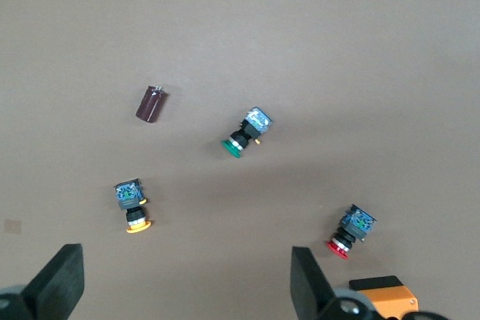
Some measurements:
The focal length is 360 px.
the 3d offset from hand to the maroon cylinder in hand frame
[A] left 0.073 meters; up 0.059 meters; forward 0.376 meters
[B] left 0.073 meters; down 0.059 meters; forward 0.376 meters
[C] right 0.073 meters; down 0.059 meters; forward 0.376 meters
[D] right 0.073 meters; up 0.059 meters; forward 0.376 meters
A
